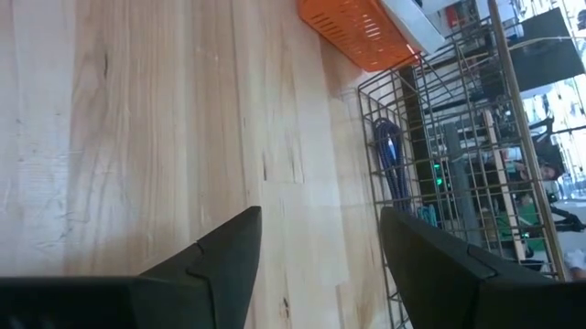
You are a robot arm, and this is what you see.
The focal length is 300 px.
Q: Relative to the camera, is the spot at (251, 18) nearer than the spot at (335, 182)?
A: yep
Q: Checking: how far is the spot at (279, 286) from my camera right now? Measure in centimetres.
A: roughly 16.2 centimeters
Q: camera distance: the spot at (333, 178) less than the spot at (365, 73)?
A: yep
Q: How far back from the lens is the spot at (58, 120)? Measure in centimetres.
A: roughly 9.6 centimeters
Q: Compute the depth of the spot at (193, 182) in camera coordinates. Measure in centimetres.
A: roughly 13.2 centimeters
